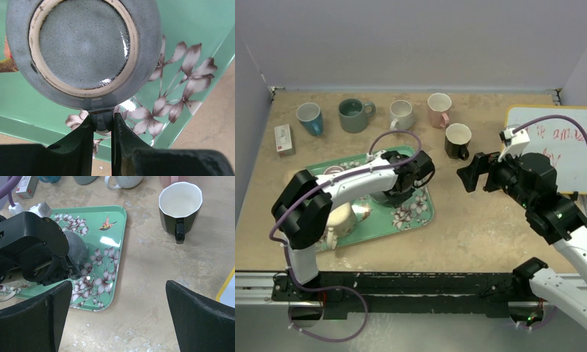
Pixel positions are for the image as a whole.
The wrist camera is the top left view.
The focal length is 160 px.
**Tell me how far into the scene the floral tray at (x=0, y=99) sits, measured from the camera. Measure in cm. Roughly is fine. Tell me briefly.**
Roughly 18cm from the viewpoint.

**Looking down from my wrist, is the floral tray at (x=0, y=99) off to my left?**
Yep

